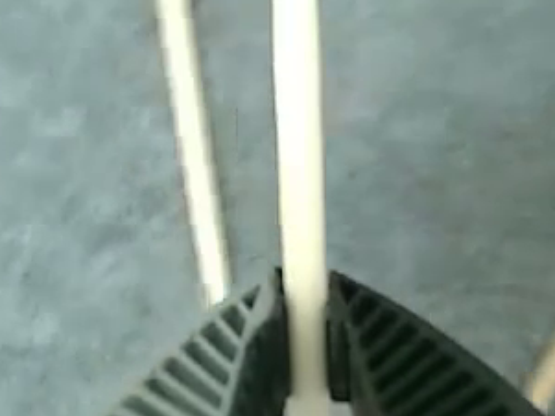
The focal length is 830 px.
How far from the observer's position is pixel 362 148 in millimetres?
225

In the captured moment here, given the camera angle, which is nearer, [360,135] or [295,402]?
[295,402]

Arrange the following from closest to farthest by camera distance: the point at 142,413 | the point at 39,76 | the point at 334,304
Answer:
1. the point at 142,413
2. the point at 334,304
3. the point at 39,76

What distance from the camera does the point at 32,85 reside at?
0.22 m

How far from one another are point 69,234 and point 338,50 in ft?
0.28

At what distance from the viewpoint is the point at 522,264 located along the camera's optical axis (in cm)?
23.1

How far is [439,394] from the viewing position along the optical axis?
100mm

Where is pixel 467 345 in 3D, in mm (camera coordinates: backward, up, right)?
(-229, -39, 53)

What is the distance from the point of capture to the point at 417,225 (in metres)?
0.23

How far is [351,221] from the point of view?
22.5 centimetres

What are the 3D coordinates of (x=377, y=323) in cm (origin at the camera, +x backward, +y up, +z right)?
(-11.6, -1.6, 1.4)

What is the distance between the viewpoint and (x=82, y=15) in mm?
216

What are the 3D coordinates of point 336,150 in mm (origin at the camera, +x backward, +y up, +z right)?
(-224, 16, 16)

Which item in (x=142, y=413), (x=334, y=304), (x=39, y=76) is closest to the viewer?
(x=142, y=413)

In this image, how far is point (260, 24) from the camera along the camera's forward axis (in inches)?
8.68

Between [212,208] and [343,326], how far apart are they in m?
0.11

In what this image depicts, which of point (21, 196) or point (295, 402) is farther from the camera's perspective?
point (21, 196)

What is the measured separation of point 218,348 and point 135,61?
124 millimetres

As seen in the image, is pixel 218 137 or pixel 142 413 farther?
pixel 218 137

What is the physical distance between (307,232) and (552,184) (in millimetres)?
126

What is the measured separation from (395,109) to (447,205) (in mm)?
30

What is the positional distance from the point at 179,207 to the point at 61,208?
0.03 m

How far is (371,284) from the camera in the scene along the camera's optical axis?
0.23 meters
